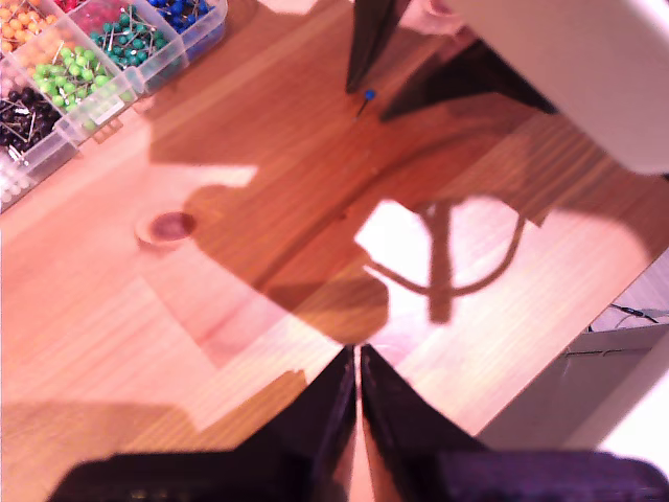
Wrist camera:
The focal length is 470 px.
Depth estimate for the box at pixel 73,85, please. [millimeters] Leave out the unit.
176
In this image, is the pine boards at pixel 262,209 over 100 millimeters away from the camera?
yes
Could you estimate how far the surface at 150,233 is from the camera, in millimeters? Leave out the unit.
182
